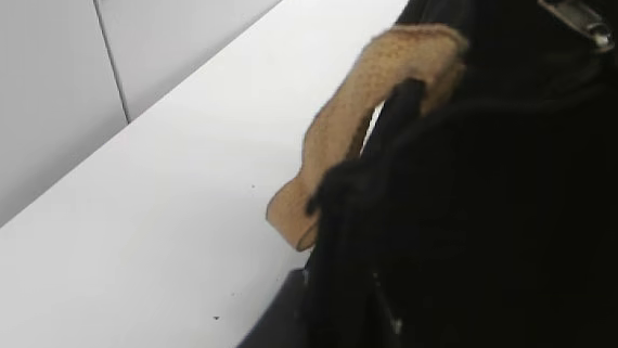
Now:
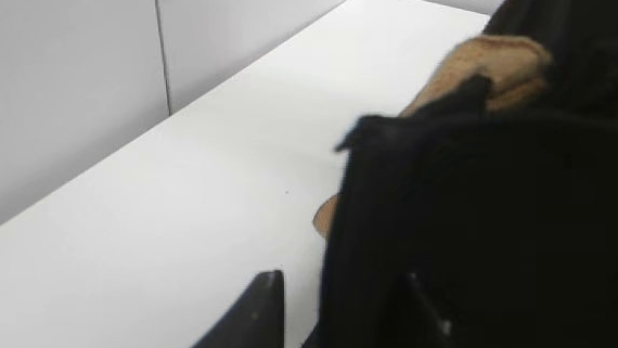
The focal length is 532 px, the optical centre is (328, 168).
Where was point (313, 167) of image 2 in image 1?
[277, 158]
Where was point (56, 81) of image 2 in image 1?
[0, 104]
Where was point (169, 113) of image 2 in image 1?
[127, 122]
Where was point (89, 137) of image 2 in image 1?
[44, 156]
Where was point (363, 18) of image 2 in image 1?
[317, 3]
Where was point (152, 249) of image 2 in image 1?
[119, 261]
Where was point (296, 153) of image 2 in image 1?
[259, 146]
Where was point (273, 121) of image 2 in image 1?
[233, 117]
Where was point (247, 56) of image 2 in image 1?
[202, 55]
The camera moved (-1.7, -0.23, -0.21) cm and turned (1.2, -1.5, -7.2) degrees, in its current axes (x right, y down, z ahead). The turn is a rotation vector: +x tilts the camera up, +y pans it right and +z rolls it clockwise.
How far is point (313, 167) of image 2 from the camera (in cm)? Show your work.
Match in image 1: (277, 158)
Lens distortion: small
Without the rotation = (277, 158) rotated by (-1.2, 1.5, 7.2) degrees = (292, 164)
Shift in x = 292 - 313 = -21 px
Pixels from centre = 292 - 328 = -36 px
Depth = (focal length × move right - pixels from centre × move ahead) / shift = (532 × (-1.7) - (-36) × (-0.21)) / (-21) = (-904.4 - 7.56) / (-21) = -911.96 / (-21) = 43.4 cm
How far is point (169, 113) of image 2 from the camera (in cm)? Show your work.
Match in image 1: (127, 122)
Lens distortion: small
Without the rotation = (127, 122) rotated by (-1.2, 1.5, 7.2) degrees = (150, 110)
Shift in x = 150 - 169 = -19 px
Pixels from centre = 150 - 328 = -178 px
Depth = (focal length × move right - pixels from centre × move ahead) / shift = (532 × (-1.7) - (-178) × (-0.21)) / (-19) = (-904.4 - 37.38) / (-19) = -941.78 / (-19) = 49.6 cm
